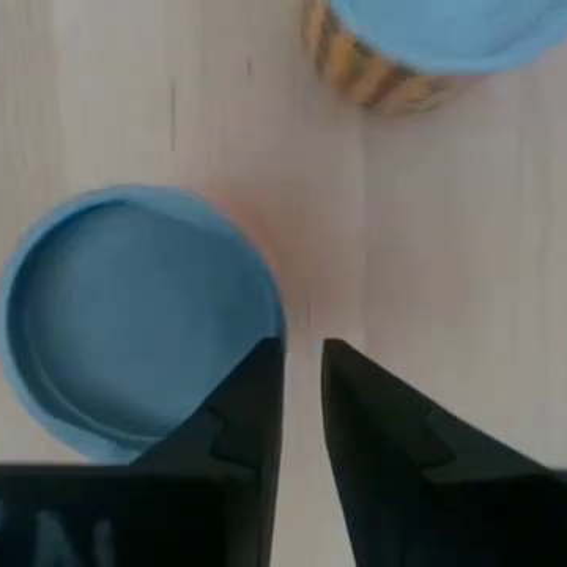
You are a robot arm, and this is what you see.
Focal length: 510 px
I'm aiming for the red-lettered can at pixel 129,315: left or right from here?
Pretty sure it's left.
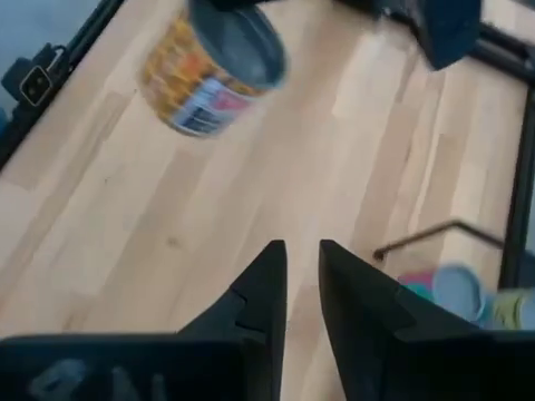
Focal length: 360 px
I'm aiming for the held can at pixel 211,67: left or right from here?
Pretty sure it's left.
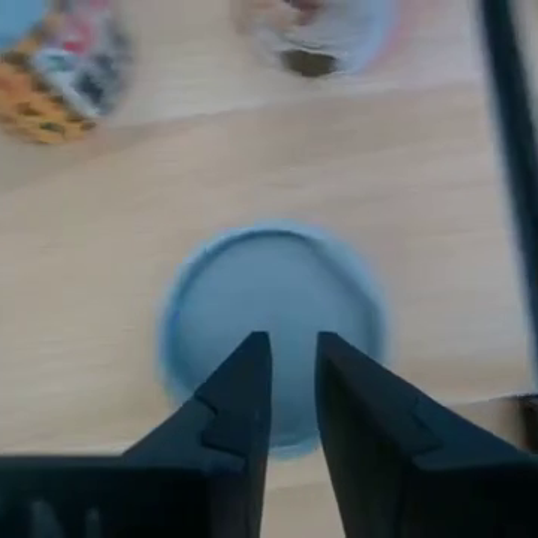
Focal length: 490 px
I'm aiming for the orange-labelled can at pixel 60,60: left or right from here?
Pretty sure it's left.
